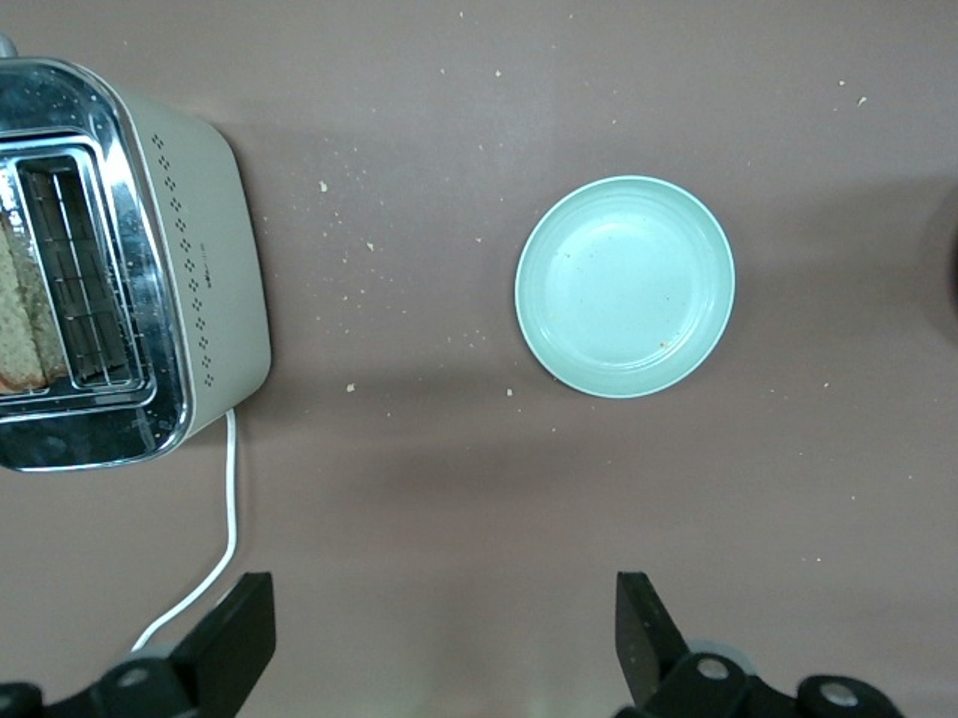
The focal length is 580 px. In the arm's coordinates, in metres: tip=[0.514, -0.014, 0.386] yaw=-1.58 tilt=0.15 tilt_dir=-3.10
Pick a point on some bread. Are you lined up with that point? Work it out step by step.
Bread: pixel (32, 352)
Where the gripper would land: (468, 332)
Offset right in the picture: about -0.261 m
Offset up in the picture: about 0.031 m, after correcting for the viewing angle (in raw pixels, the point is below the landing spot)
Picture right, in the arm's axes = (cos(yaw), sin(yaw)) = (cos(-1.58), sin(-1.58)) = (-0.009, -1.000)
Picture up, in the arm's axes = (-sin(yaw), cos(yaw)) = (1.000, -0.009)
Move = offset right * picture right + offset up * picture up = -0.261 * (-0.009, -1.000) + 0.031 * (1.000, -0.009) = (0.033, 0.261) m
Goal = tip + move = (0.514, -0.014) + (0.033, 0.261) = (0.547, 0.247) m
Length of the move = sqrt(0.033^2 + 0.261^2) = 0.263 m
Lined up (within 0.02 m)? 0.263 >= 0.02, so no
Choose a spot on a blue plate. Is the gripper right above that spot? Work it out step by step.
Blue plate: pixel (626, 268)
Where the gripper would land: (468, 332)
Offset right in the picture: about 0.145 m
Offset up in the picture: about 0.056 m
Picture right, in the arm's axes = (cos(yaw), sin(yaw)) = (cos(-1.58), sin(-1.58)) = (-0.009, -1.000)
Picture up, in the arm's axes = (-sin(yaw), cos(yaw)) = (1.000, -0.009)
Move = offset right * picture right + offset up * picture up = 0.145 * (-0.009, -1.000) + 0.056 * (1.000, -0.009) = (0.055, -0.146) m
Goal = tip + move = (0.514, -0.014) + (0.055, -0.146) = (0.569, -0.160) m
Length of the move = sqrt(0.055^2 + (-0.146)^2) = 0.156 m
Lined up (within 0.02 m)? 0.156 >= 0.02, so no
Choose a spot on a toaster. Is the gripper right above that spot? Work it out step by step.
Toaster: pixel (135, 332)
Where the gripper would land: (468, 332)
Offset right in the picture: about -0.201 m
Offset up in the picture: about 0.040 m
Picture right, in the arm's axes = (cos(yaw), sin(yaw)) = (cos(-1.58), sin(-1.58)) = (-0.009, -1.000)
Picture up, in the arm's axes = (-sin(yaw), cos(yaw)) = (1.000, -0.009)
Move = offset right * picture right + offset up * picture up = -0.201 * (-0.009, -1.000) + 0.040 * (1.000, -0.009) = (0.042, 0.201) m
Goal = tip + move = (0.514, -0.014) + (0.042, 0.201) = (0.556, 0.187) m
Length of the move = sqrt(0.042^2 + 0.201^2) = 0.205 m
Lined up (within 0.02 m)? 0.205 >= 0.02, so no
